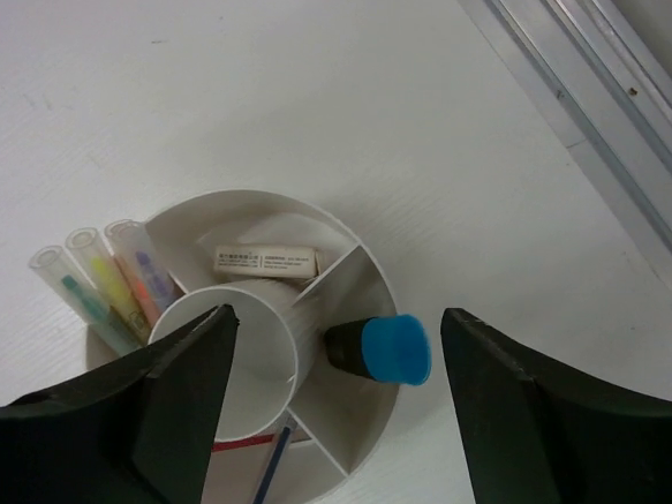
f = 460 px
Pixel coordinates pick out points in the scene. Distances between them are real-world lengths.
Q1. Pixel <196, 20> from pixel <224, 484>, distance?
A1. 28.7 cm

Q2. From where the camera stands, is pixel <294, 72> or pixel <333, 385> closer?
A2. Pixel <333, 385>

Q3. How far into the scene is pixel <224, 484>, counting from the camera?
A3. 21.3 cm

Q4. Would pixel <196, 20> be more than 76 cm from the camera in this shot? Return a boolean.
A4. False

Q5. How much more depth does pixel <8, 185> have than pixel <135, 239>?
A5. 12.6 cm

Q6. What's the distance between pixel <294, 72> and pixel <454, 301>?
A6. 18.3 cm

